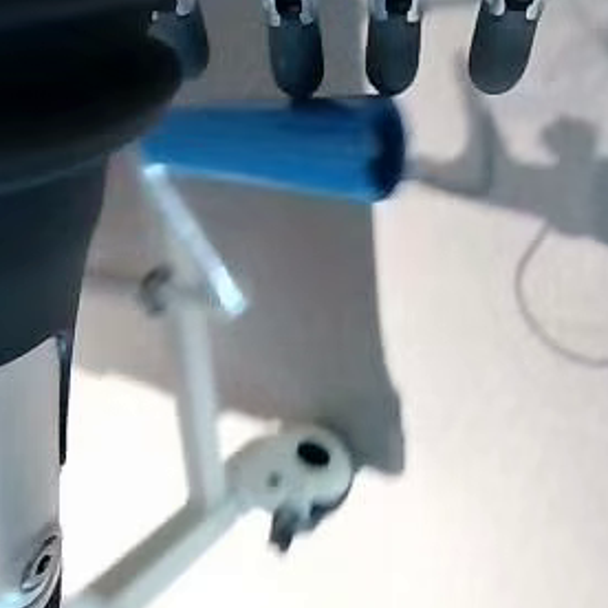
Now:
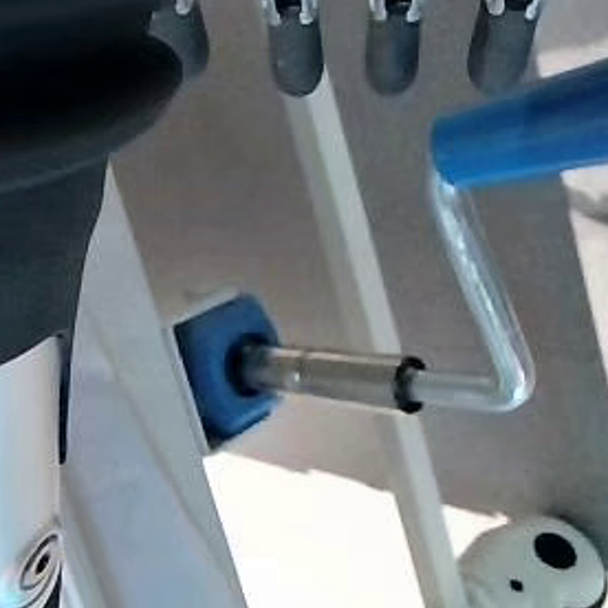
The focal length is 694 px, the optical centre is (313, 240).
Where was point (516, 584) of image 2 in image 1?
[274, 481]
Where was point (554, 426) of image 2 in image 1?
[330, 351]
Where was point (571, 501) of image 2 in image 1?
[336, 414]
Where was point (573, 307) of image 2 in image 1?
[355, 246]
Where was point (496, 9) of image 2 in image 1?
on the gripper
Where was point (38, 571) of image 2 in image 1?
on the gripper
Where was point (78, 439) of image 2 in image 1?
out of view
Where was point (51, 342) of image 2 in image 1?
on the gripper
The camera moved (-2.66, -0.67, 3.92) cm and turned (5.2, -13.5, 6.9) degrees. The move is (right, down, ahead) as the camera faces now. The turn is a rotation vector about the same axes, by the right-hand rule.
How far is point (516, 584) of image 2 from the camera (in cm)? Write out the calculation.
In image 1: (274, 481)
Lens distortion: small
Corrected for the turn = (274, 481) rotated by (-5.2, 13.5, -6.9) degrees = (476, 553)
Parallax in x = 476 - 516 = -40 px
Pixels from centre = 476 - 313 = 163 px
Depth = (focal length × move right - pixels from centre × move ahead) / parallax = (694 × (-2.66) - 163 × 3.92) / (-40) = (-1846.04 - 638.96) / (-40) = -2485 / (-40) = 62.1 cm
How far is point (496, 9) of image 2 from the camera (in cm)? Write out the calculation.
In image 1: it moves with the camera, so can't triangulate
Estimated depth ≈ 16.1 cm
